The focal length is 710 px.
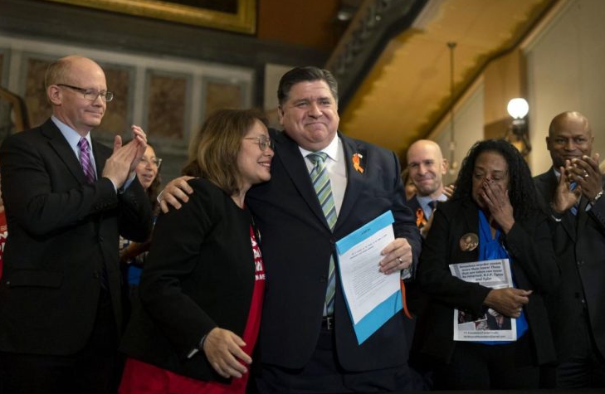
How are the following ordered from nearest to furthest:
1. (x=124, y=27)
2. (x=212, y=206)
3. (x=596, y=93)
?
1. (x=212, y=206)
2. (x=596, y=93)
3. (x=124, y=27)

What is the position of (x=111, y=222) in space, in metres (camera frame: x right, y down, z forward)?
(-0.66, 0.09, 2.50)

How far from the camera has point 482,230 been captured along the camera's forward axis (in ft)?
9.31

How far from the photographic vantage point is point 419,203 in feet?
13.9

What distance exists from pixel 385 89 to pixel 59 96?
7.20 metres

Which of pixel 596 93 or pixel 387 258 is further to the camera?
pixel 596 93

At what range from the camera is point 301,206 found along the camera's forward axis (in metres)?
2.27

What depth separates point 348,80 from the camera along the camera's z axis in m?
9.42

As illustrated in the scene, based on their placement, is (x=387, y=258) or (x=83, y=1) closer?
(x=387, y=258)

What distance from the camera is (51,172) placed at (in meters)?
2.36

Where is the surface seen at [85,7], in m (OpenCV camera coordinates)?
(-3.14, -2.75, 10.29)

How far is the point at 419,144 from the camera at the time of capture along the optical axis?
4.24 metres

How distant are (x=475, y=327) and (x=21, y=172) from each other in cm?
169

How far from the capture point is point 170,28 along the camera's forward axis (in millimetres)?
10764

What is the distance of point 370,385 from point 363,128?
26.2ft

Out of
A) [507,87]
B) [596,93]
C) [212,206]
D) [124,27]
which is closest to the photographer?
[212,206]

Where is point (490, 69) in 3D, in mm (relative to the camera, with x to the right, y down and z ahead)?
(2429, -1655, 9125)

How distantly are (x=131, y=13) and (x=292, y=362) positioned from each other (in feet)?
30.6

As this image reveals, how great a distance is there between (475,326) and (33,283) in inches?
61.4

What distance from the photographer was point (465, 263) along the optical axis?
9.12 ft

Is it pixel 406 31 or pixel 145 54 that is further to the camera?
pixel 145 54

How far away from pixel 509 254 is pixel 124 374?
1504mm

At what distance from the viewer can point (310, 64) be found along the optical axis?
11.1m
